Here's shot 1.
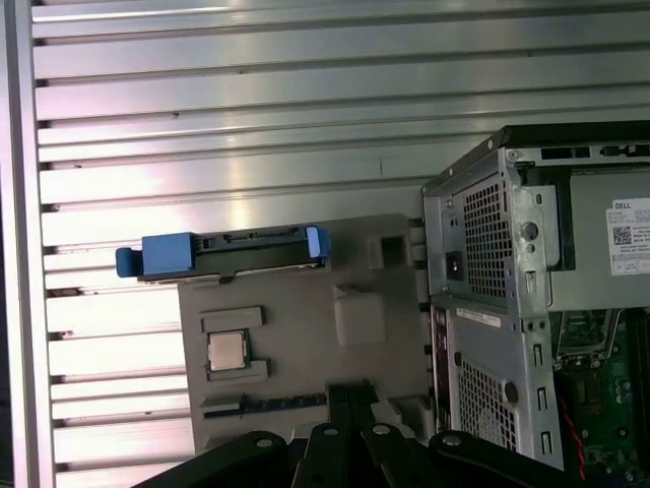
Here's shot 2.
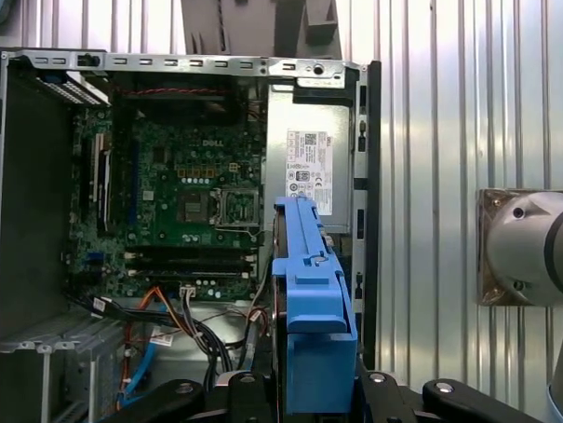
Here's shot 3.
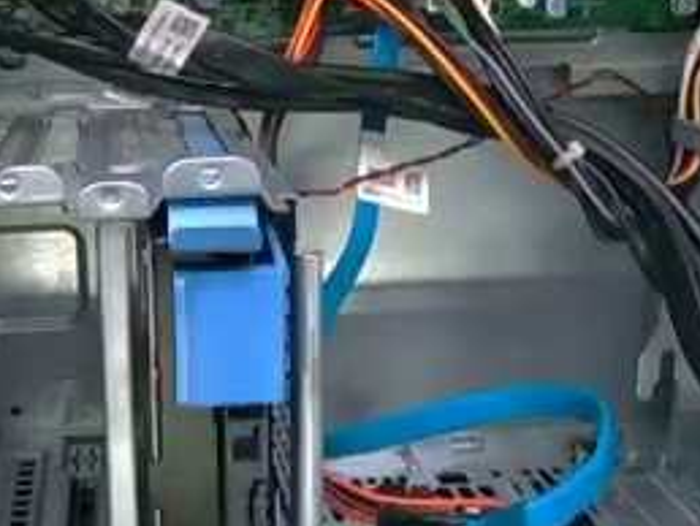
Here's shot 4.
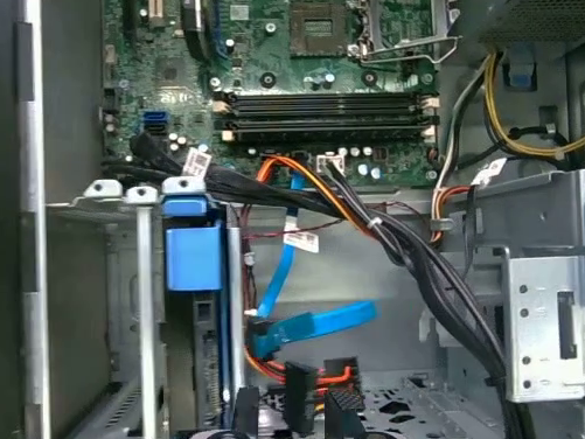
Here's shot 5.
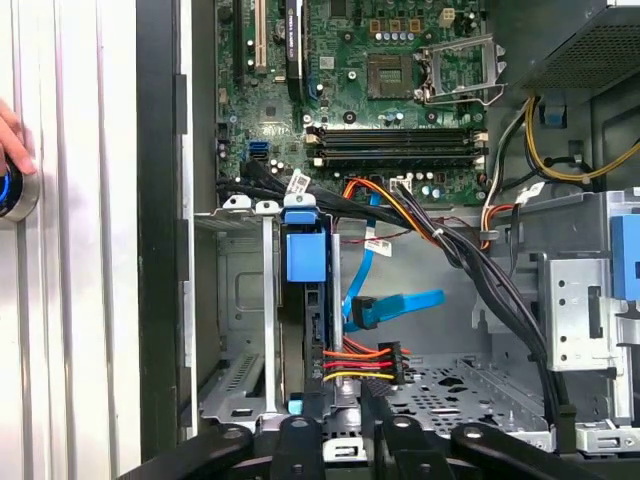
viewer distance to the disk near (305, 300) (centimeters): 22.1
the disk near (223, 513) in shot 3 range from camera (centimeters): 21.6
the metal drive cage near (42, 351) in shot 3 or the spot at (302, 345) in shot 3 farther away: metal drive cage near (42, 351) in shot 3
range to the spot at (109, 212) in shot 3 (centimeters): 18.9
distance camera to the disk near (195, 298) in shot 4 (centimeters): 19.6
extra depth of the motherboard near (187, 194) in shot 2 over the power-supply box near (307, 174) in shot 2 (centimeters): 13.6
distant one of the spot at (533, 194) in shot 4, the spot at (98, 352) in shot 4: spot at (98, 352) in shot 4
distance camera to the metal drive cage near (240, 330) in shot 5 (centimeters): 36.8
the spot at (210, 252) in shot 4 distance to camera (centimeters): 19.3
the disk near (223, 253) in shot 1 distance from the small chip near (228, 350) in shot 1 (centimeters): 16.2
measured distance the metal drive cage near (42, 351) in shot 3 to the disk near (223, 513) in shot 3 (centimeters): 15.7
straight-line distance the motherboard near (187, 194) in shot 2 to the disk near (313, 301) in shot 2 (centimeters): 39.6
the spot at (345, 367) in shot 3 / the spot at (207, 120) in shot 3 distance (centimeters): 13.2
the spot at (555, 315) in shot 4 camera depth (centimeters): 20.0
